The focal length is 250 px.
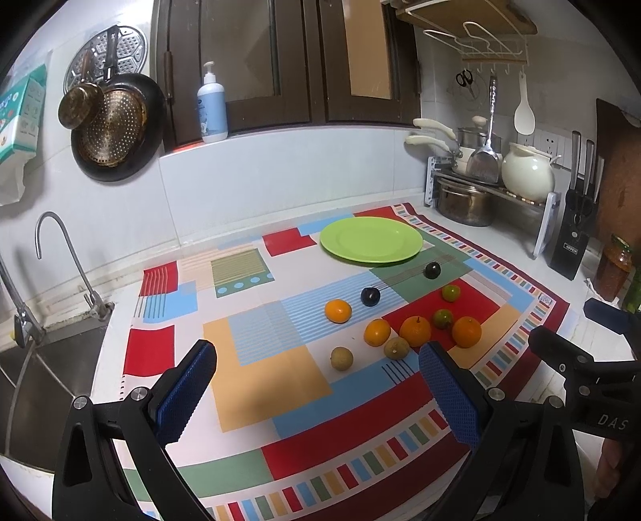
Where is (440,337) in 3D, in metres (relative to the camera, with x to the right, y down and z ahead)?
(0.162, 0.086, 0.288)

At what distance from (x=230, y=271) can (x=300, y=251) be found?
0.15 meters

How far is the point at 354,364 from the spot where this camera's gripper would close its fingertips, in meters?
0.16

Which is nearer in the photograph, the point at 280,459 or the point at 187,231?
the point at 280,459

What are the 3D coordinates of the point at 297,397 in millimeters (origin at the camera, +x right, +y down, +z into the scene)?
(-21, 134, 237)

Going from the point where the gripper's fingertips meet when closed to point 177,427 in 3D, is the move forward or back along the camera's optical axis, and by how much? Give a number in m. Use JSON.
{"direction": "back", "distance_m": 0.068}

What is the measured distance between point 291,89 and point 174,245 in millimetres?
462

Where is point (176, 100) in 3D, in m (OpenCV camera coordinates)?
(-0.313, -0.378, 0.379)

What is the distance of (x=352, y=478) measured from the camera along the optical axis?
15.8cm

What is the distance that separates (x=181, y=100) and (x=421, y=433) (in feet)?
2.29

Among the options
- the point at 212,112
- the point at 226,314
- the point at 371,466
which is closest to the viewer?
the point at 371,466

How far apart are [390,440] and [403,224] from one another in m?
0.47

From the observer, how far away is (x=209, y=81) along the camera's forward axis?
0.35m

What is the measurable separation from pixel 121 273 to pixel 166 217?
17.3 centimetres

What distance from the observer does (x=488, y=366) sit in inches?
9.24

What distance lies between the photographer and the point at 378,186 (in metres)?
0.64

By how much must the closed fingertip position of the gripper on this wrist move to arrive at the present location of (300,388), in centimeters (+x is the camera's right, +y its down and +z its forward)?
(-1.8, 9.3, 11.6)

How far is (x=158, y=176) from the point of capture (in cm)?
39.8

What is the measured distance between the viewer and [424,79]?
55.5 cm

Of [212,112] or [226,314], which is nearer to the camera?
[226,314]

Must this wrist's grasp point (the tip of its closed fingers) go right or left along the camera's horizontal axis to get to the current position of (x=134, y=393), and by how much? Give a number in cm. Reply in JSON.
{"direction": "left", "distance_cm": 6.4}

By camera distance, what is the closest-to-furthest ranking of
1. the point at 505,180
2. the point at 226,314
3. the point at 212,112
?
the point at 226,314, the point at 212,112, the point at 505,180

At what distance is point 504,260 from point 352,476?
1.688ft

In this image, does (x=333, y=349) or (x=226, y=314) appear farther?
(x=226, y=314)

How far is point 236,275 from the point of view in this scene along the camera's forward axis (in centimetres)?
44.8

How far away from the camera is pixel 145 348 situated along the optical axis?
0.931ft

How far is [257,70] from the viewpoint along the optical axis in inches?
16.84
